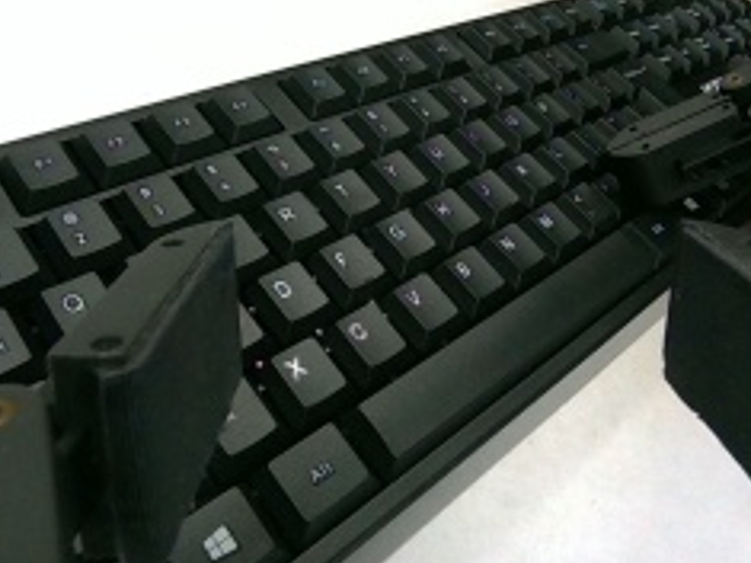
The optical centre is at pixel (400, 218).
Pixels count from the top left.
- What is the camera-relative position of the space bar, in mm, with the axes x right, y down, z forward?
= (5, 44, 160)
